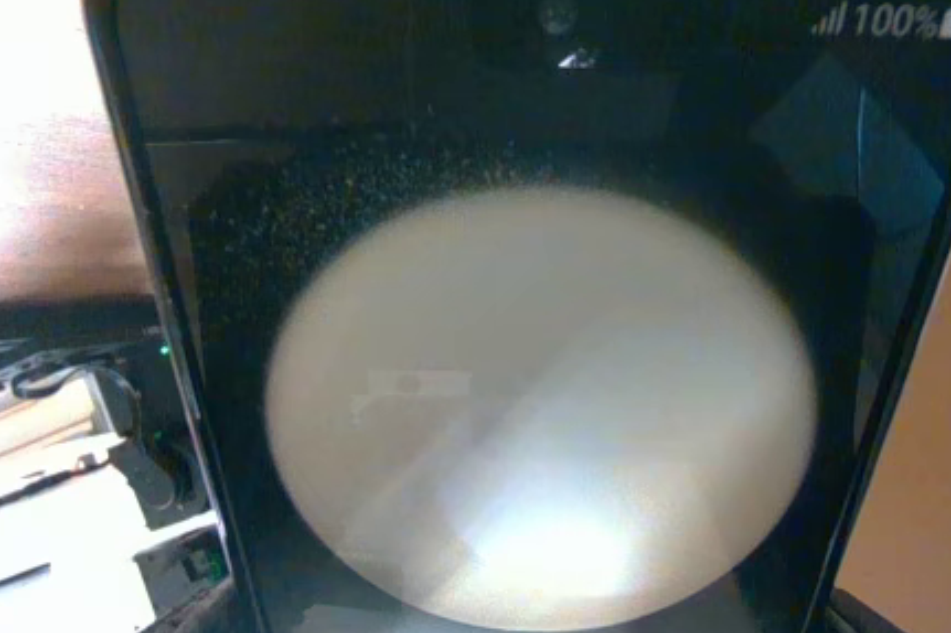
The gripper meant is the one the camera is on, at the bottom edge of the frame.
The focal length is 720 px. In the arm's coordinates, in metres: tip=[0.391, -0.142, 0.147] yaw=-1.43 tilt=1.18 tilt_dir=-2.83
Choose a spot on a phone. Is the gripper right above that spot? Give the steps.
Phone: at (543, 369)
Going straight down, the gripper lands at: (536, 622)
Error right in the image ~ 0.014 m
Error up in the image ~ 0.025 m
Image right, in the arm's axes = (cos(yaw), sin(yaw)) = (cos(-1.43), sin(-1.43)) = (0.140, -0.990)
Image up, in the arm's axes = (-sin(yaw), cos(yaw)) = (0.990, 0.140)
Move = error right * image right + error up * image up = 0.014 * (0.140, -0.990) + 0.025 * (0.990, 0.140) = (0.027, -0.010) m
Goal = tip + move = (0.391, -0.142) + (0.027, -0.010) = (0.418, -0.152) m
Length of the move = sqrt(0.027**2 + (-0.010)**2) = 0.029 m
Lined up (within 0.02 m)? 0.029 >= 0.02, so no
